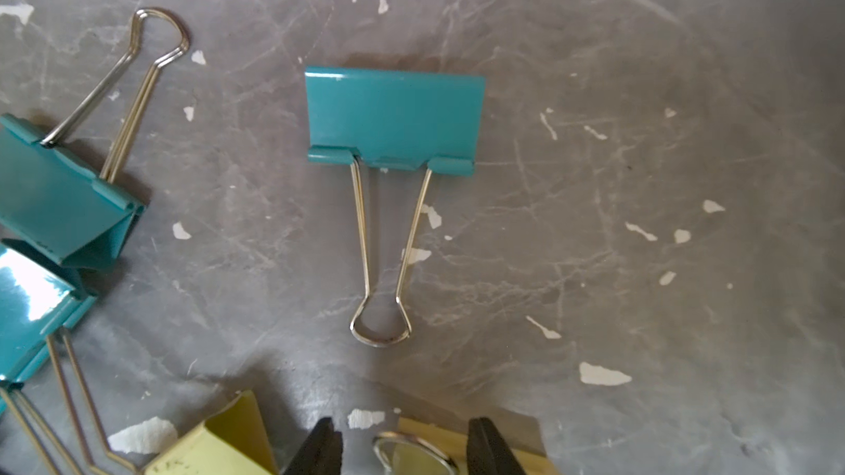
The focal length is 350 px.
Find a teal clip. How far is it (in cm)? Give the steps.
Pixel: (389, 119)
Edges: (379, 347), (395, 72)
Size in the image = sqrt((395 - 379)^2 + (347 - 72)^2) = 275 px
Real size: about 8.0 cm
Distance = focal length * real size / size in the image = 350 * 8.0 / 275 = 10.2 cm
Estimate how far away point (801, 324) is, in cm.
11.2
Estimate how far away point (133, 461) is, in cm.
12.2
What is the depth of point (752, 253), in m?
0.11
